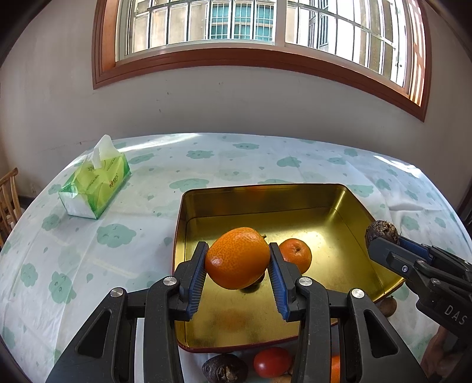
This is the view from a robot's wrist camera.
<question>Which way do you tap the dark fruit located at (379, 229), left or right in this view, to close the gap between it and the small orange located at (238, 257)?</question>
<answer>left</answer>
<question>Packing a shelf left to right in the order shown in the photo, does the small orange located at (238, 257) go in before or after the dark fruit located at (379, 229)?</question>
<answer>before</answer>
